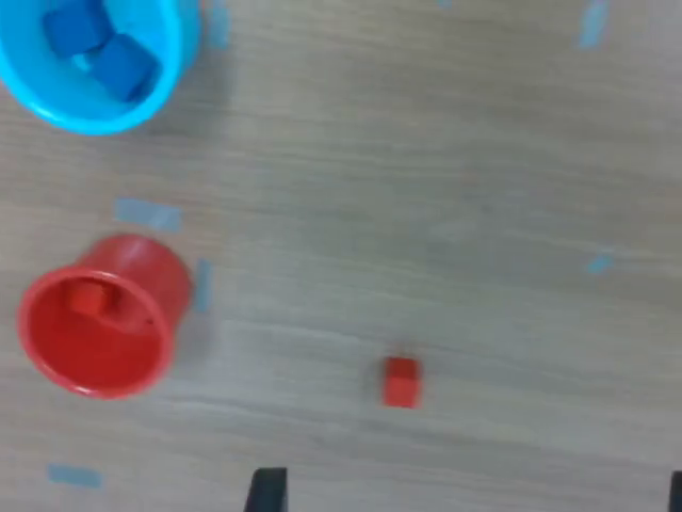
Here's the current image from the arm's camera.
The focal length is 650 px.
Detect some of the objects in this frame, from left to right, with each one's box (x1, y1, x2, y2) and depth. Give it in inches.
1. blue cup: [0, 0, 201, 135], 14.1 in
2. red cup: [18, 235, 193, 399], 18.7 in
3. blue cube: [44, 0, 114, 58], 14.5 in
4. blue tape piece: [47, 464, 102, 489], 21.9 in
5. red cube: [68, 281, 112, 317], 17.5 in
6. blue cube: [91, 34, 158, 101], 14.7 in
7. blue tape piece: [115, 198, 182, 233], 17.5 in
8. blue tape piece: [193, 259, 213, 313], 18.2 in
9. blue tape piece: [208, 0, 230, 49], 15.3 in
10. red cube: [384, 357, 421, 409], 18.3 in
11. blue tape piece: [578, 0, 608, 49], 14.7 in
12. blue tape piece: [586, 255, 614, 275], 17.4 in

